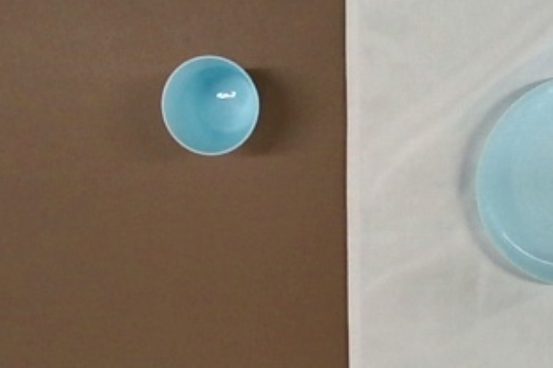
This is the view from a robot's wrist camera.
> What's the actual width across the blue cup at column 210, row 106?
8.5 centimetres
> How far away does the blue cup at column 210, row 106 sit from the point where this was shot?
60.9 centimetres
